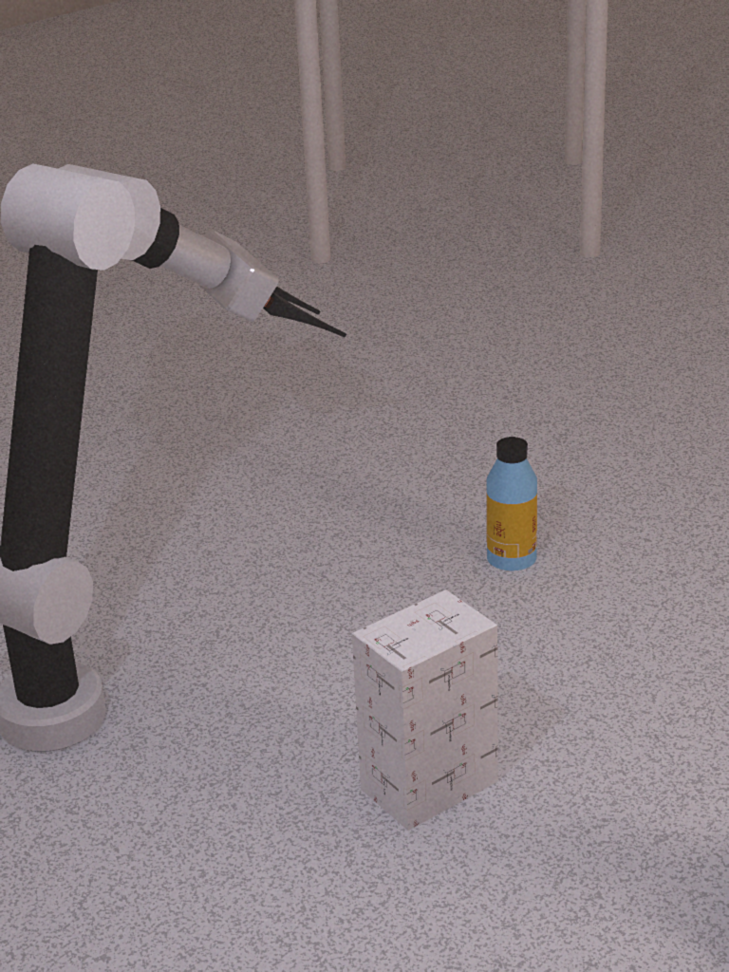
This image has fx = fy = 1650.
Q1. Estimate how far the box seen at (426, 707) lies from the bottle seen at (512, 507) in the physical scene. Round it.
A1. 0.4 meters or so.

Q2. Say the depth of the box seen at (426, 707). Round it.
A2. About 1.3 meters.

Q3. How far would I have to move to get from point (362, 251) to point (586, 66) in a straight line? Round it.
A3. It's about 0.4 meters.

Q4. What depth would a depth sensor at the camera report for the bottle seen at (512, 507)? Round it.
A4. That's 1.6 meters.

